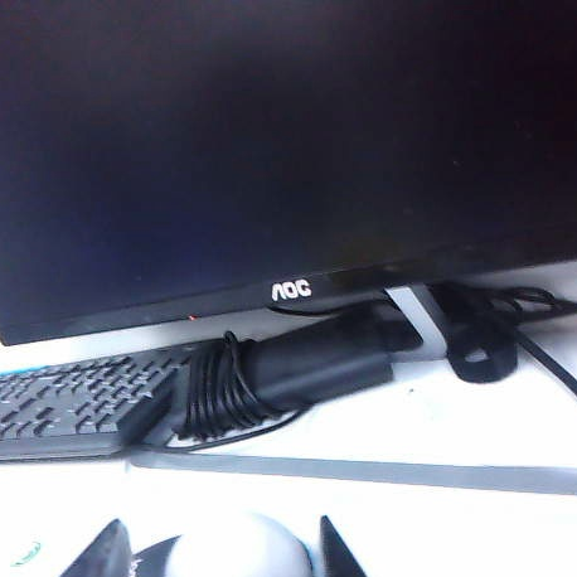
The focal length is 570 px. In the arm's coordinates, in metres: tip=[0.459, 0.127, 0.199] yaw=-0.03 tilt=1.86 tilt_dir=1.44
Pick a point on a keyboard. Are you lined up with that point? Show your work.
Keyboard: at (86, 408)
Going straight down, the gripper lands: below the image
Offset right in the image ≈ -0.166 m
Offset up in the image ≈ 0.301 m
Image right, in the arm's axes = (cos(yaw), sin(yaw)) = (cos(-0.03), sin(-0.03)) = (1.000, -0.030)
Image up, in the arm's axes = (-sin(yaw), cos(yaw)) = (0.030, 1.000)
Move = offset right · image right + offset up · image up = -0.166 · (1.000, -0.030) + 0.301 · (0.030, 1.000) = (-0.157, 0.306) m
New position = tip + move = (0.459, 0.127) + (-0.157, 0.306) = (0.302, 0.433) m
Distance to move = √((-0.157)² + 0.306²) = 0.344 m
Lined up (within 0.02 m)? 0.344 ≥ 0.02, so no
